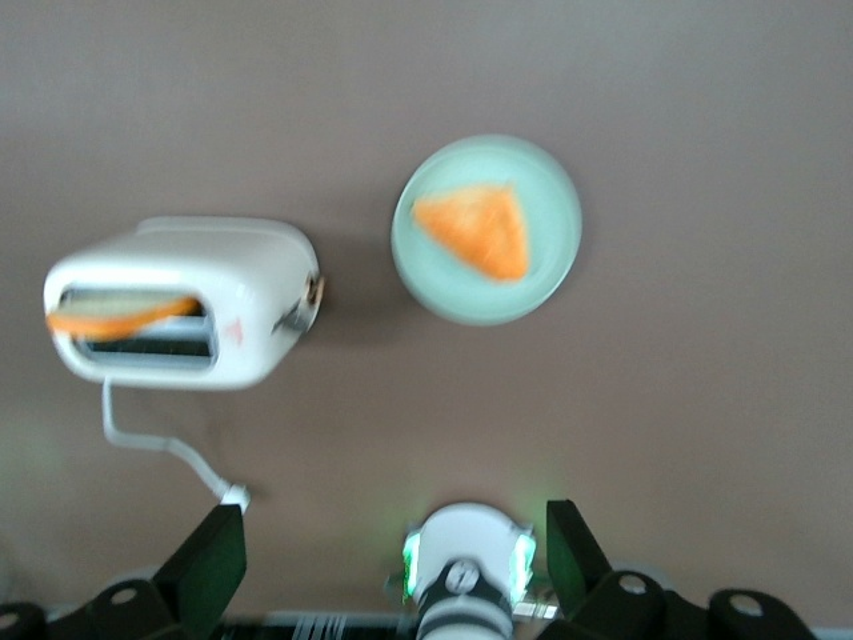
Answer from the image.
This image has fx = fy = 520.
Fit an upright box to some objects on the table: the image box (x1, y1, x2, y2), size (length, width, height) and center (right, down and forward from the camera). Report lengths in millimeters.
light green plate: [392, 136, 582, 325], [199, 199, 22], [64, -94, 564] mm

